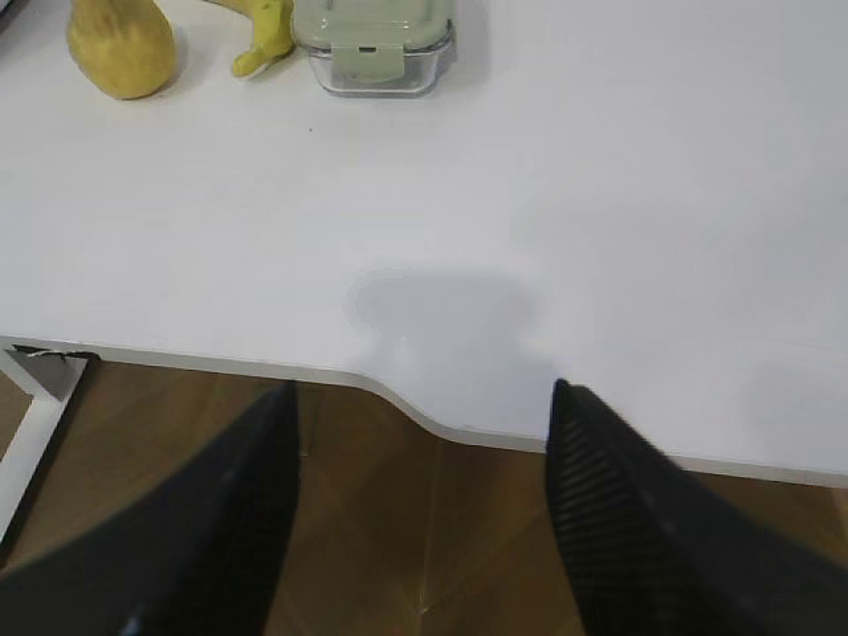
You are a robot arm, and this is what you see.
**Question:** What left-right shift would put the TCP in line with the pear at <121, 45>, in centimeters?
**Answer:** 18.7 cm left.

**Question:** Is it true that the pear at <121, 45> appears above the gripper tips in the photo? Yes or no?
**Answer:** Yes.

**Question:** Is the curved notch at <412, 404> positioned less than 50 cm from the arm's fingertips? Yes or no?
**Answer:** Yes.

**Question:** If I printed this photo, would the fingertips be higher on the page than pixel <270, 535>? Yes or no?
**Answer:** Yes.

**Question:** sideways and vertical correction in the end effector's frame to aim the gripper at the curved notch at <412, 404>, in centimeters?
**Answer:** 0.1 cm left; 12.0 cm down.

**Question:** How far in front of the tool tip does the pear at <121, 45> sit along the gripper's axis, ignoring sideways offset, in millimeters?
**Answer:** 359 mm.

